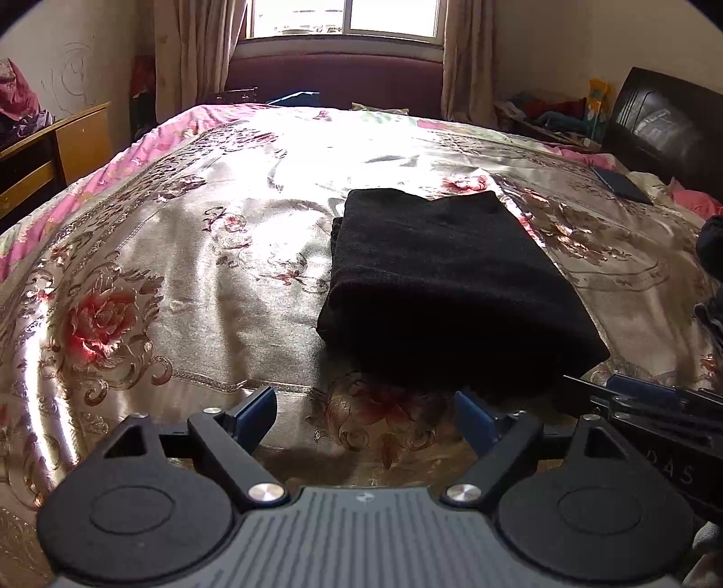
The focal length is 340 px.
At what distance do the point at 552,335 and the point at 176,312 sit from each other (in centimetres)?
27.8

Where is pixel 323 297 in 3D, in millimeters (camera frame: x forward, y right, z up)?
(277, -34, 14)

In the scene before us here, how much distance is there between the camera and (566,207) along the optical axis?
1.625 feet

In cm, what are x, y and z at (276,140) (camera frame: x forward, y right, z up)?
(63.3, -18.7, 37.0)

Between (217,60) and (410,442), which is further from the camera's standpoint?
(217,60)

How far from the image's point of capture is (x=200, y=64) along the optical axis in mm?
1481

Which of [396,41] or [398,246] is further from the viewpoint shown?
[396,41]

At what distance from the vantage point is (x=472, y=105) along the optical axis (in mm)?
1706

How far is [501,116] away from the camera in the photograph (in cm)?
168.9

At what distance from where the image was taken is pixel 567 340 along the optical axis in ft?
0.639

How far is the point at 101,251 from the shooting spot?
29.9 cm

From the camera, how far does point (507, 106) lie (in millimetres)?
1642

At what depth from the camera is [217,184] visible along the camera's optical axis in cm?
43.3

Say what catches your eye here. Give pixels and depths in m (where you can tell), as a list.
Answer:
- black pants (448, 281): 0.215 m
- dark headboard (664, 122)
- floral satin bedspread (181, 272): 0.276 m

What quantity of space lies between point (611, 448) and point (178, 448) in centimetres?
12.1

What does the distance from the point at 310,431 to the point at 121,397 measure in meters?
0.138

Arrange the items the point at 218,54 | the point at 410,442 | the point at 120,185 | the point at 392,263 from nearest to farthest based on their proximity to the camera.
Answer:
the point at 410,442, the point at 392,263, the point at 120,185, the point at 218,54

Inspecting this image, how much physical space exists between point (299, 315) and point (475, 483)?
21.1 cm
